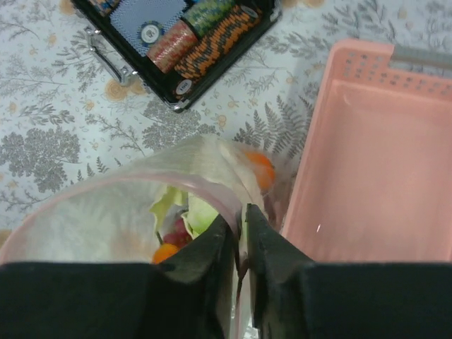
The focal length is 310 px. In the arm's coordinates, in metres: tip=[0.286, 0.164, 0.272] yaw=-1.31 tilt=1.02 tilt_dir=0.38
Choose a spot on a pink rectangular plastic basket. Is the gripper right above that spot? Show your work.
Pink rectangular plastic basket: pixel (399, 176)
Where the gripper would land: (280, 212)
Offset right in the image ≈ 0.152 m
Offset up in the image ≈ 0.044 m
Image right, in the arm's axes = (cos(yaw), sin(yaw)) = (cos(-1.31), sin(-1.31)) = (0.258, -0.966)
Image up, in the arm's axes = (-sin(yaw), cos(yaw)) = (0.966, 0.258)
Move = offset right × image right + offset up × image up = 0.152 × (0.258, -0.966) + 0.044 × (0.966, 0.258) = (0.082, -0.135) m
Target = tip + move = (0.286, 0.164) + (0.082, -0.135) = (0.368, 0.029) m
Distance to move = √(0.082² + (-0.135)²) = 0.158 m
Lined up (within 0.02 m)? 0.158 ≥ 0.02, so no
